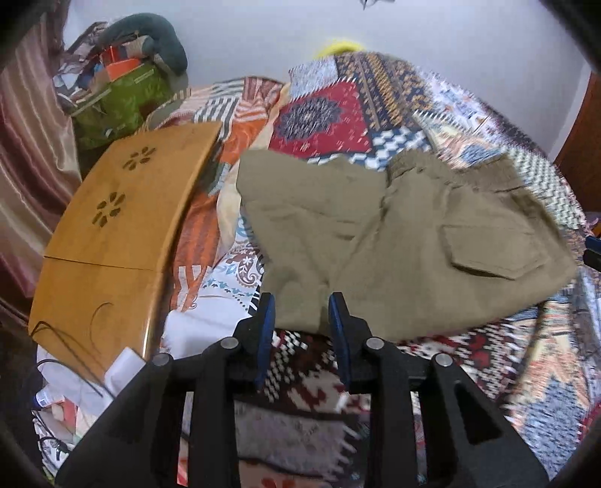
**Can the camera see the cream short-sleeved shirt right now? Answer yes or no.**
no

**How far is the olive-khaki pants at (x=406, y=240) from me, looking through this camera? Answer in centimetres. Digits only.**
15.4

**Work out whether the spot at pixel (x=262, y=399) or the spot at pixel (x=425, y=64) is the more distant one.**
spot at pixel (x=425, y=64)

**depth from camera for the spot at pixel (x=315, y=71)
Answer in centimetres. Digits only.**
42.0

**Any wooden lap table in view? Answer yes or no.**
yes

